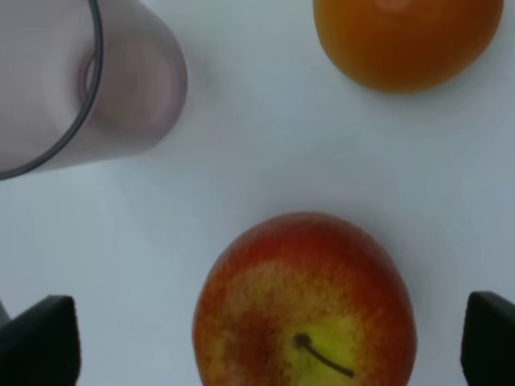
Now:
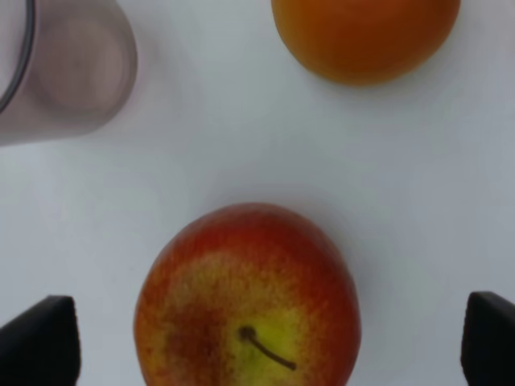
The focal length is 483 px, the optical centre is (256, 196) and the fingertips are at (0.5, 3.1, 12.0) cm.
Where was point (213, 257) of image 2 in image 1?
[268, 266]
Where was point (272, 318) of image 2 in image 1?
[327, 325]
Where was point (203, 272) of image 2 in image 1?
[259, 281]
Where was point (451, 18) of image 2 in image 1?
[495, 22]
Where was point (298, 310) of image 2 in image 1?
[353, 317]
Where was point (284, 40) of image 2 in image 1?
[326, 50]
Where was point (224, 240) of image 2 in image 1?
[277, 249]
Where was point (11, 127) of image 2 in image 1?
[78, 150]
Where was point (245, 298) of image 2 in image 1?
[300, 306]
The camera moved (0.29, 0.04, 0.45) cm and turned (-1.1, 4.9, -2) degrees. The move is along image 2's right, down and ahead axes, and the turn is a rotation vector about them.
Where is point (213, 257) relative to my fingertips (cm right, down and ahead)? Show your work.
In image 1: (268, 266)
Lens distortion: small
Without the rotation = (268, 266) rotated by (1.1, -4.9, 2) degrees = (224, 256)
Shift in x = 224 - 213 = 11 px
Pixels from centre = 224 - 256 = -32 px
Depth = (focal length × move right - pixels from centre × move ahead) / shift = (483 × 0.29 - (-32) × 0.45) / 11 = (140.07 - (-14.4)) / 11 = 154.47 / 11 = 14.0 cm
Right of the camera = (x - centre x) × depth / focal length = (213 - 256) × 14.0 / 483 = -1.2 cm
Down from the camera = (y - centre y) × depth / focal length = (257 - 196) × 14.0 / 483 = 1.8 cm
From the fingertips = (right, down, depth) - fingertips = (-1.2, 1.8, 14.0) - (0.5, 3.1, 12.0) = (-1.7, -1.3, 2.0) cm
Between the fingers? no
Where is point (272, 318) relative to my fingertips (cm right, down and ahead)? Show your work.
In image 1: (327, 325)
Lens distortion: small
Without the rotation = (327, 325) rotated by (1.1, -4.9, 2) degrees = (281, 316)
Shift in x = 281 - 272 = 9 px, too small to triangulate
Depth ≈ 14.8 cm
Right of the camera = (x - centre x) × depth / focal length = (272 - 256) × 14.8 / 483 = 0.5 cm
Down from the camera = (y - centre y) × depth / focal length = (318 - 196) × 14.8 / 483 = 3.7 cm
From the fingertips = (right, down, depth) - fingertips = (0.5, 3.7, 14.8) - (0.5, 3.1, 12.0) = (0.0, 0.6, 2.8) cm
Between the fingers? no
